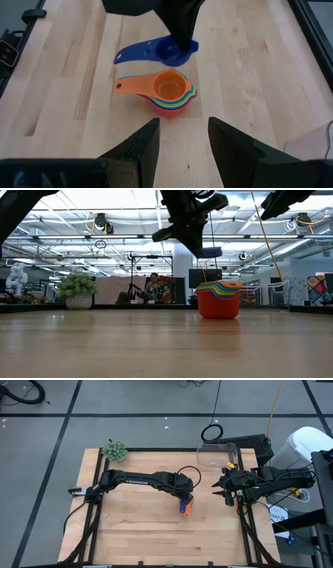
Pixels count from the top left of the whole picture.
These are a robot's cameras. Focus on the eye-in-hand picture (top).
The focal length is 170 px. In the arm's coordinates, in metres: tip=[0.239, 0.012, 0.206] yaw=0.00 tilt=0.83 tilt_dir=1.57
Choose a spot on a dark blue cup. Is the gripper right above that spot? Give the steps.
Dark blue cup: at (162, 50)
Where the gripper would land: (172, 160)
Error right in the image ~ -0.018 m
Error up in the image ~ 0.130 m
Image right, in the arm's axes = (cos(yaw), sin(yaw)) = (cos(0.00), sin(0.00)) = (1.000, 0.000)
Image up, in the arm's axes = (-sin(yaw), cos(yaw)) = (0.000, 1.000)
Move = error right * image right + error up * image up = -0.018 * (1.000, 0.000) + 0.130 * (0.000, 1.000) = (-0.018, 0.130) m
New position = tip + move = (0.239, 0.012) + (-0.018, 0.130) = (0.221, 0.142) m
Distance to move = sqrt((-0.018)**2 + 0.130**2) = 0.131 m
Lined up (within 0.02 m)? 0.131 >= 0.02, so no
